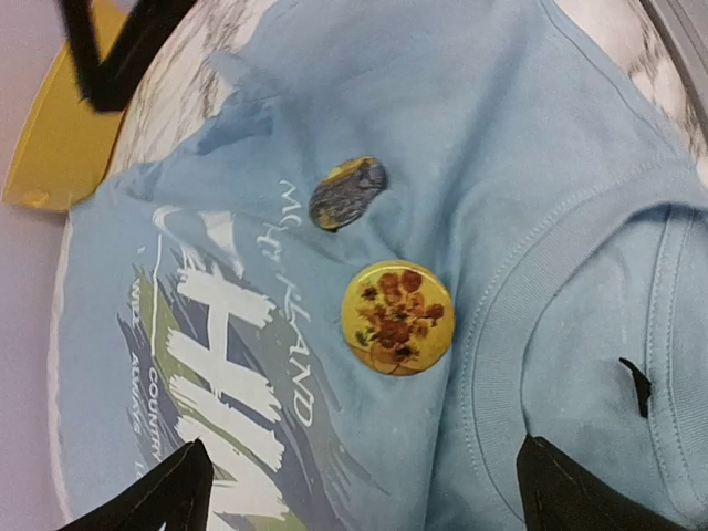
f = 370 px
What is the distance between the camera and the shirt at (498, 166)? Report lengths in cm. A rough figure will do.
15 cm
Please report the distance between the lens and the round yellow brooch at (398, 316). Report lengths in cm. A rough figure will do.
14 cm
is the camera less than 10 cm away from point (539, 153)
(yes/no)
no
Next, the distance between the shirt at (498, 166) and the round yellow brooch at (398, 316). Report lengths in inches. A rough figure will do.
3 in
